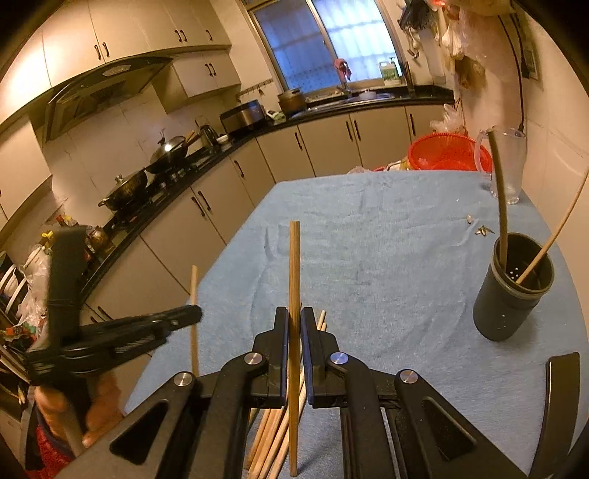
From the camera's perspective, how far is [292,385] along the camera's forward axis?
4.40 inches

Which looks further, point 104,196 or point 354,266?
point 104,196

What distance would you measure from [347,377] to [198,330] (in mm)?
333

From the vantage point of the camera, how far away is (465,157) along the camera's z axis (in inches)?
25.23

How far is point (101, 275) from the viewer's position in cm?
66.8

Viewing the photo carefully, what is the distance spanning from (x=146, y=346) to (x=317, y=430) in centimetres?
18.4

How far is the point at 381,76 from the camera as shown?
1.348 m

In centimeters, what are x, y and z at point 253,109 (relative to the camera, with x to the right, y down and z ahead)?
(-27.3, -110.0, 143.5)

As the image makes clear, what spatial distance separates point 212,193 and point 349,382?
4.253 ft

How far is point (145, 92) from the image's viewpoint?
1.120 m

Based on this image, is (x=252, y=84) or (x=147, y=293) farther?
(x=252, y=84)

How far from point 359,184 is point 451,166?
0.530 metres

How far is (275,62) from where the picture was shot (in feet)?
5.008

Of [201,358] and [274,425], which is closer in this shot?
[274,425]

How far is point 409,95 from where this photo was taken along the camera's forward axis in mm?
1059

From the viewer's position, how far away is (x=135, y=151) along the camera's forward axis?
117.7 centimetres

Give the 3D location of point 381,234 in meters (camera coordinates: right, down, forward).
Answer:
(0.157, -0.035, 0.361)

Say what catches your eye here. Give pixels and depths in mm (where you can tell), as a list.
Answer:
- glass jug (510, 161)
- blue cloth (387, 239): 349 mm
- dark utensil holder (512, 291)
- red basket (445, 154): 715 mm
